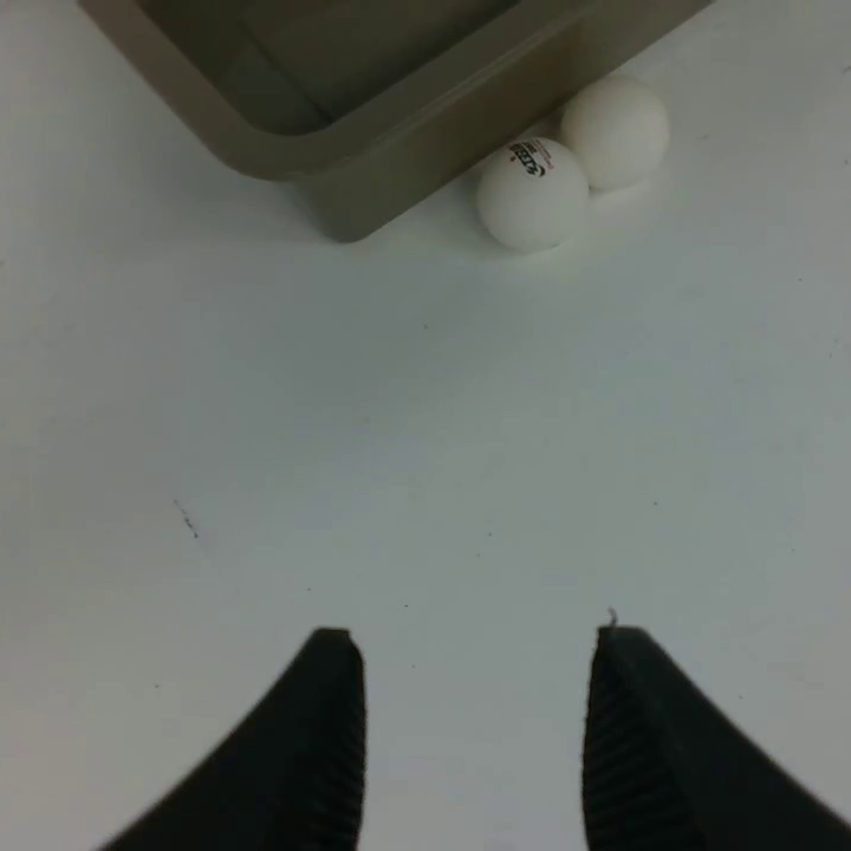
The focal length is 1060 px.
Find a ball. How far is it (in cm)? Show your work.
Pixel: (616, 125)
Edges: (591, 85), (646, 176)
Span in pixels = √((646 - 591)² + (176 - 85)²) = 106 px
True span ≈ 3.9 cm
Distance = focal length × true span / span in pixels = 1060 × 3.9 / 106 = 39.0 cm
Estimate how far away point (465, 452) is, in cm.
36.9
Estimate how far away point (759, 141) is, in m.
0.417
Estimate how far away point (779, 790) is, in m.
0.083
